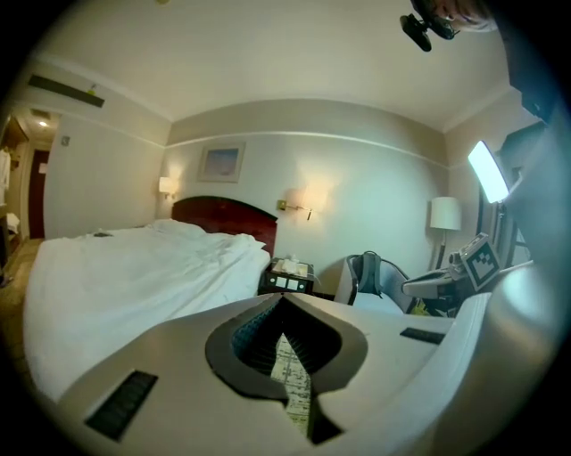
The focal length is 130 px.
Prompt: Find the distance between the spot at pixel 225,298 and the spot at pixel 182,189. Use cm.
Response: ~225.6 centimetres

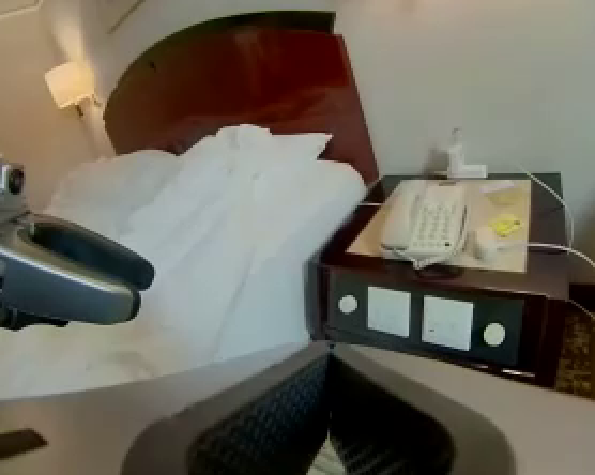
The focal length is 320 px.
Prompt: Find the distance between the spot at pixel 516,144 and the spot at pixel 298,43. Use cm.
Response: ~70.1 centimetres

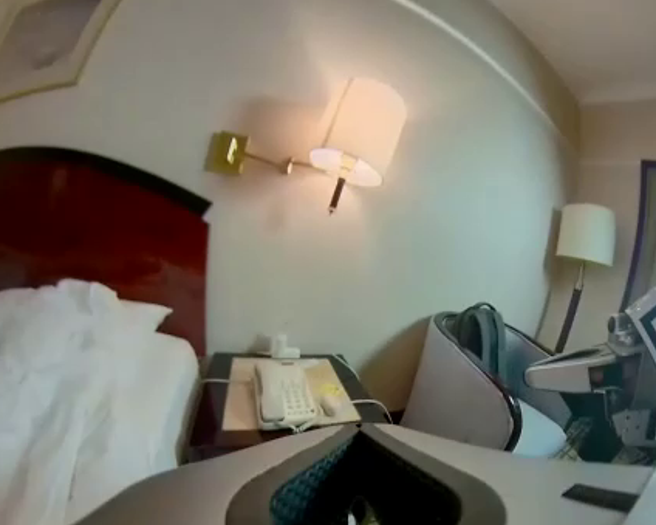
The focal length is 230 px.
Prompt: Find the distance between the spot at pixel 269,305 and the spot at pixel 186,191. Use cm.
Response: ~48.4 centimetres

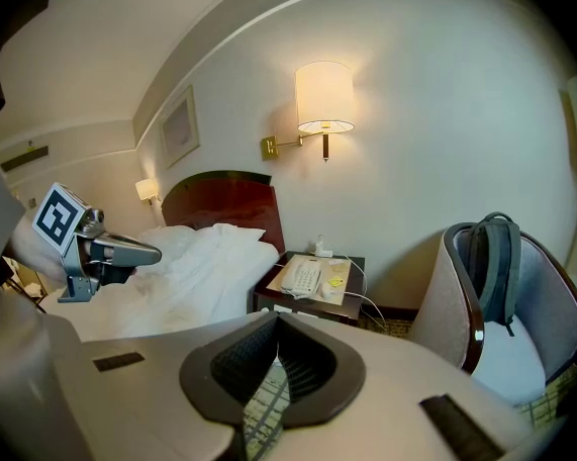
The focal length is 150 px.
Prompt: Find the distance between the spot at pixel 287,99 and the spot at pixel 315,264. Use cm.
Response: ~91.7 centimetres

